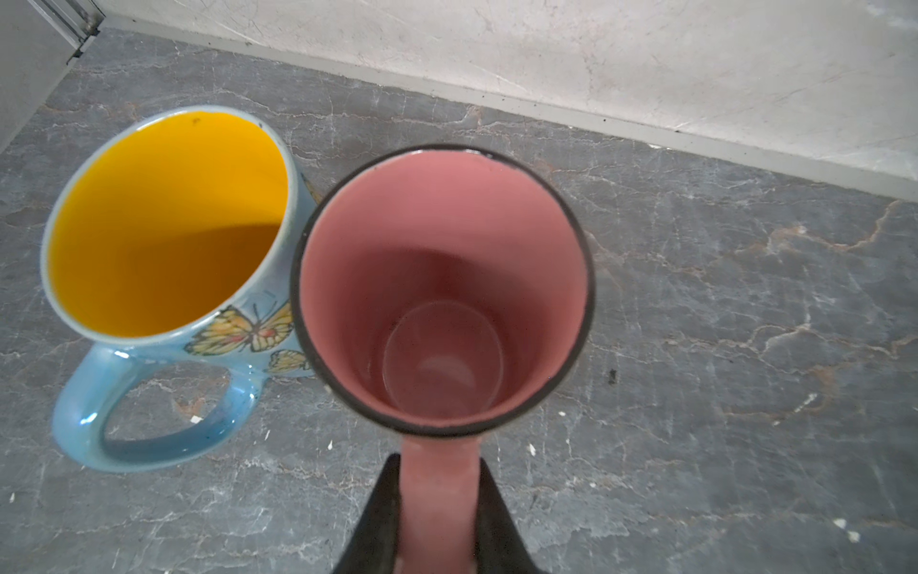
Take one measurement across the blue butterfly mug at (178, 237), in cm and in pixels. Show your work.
Real size ~ 13.9 cm
Opposite edges: (169, 111), (194, 457)
Apparent size = sqrt((194 - 169)**2 + (457 - 111)**2) = 347 px
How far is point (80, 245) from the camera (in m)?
0.115
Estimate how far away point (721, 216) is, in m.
0.228
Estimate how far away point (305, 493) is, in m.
0.185
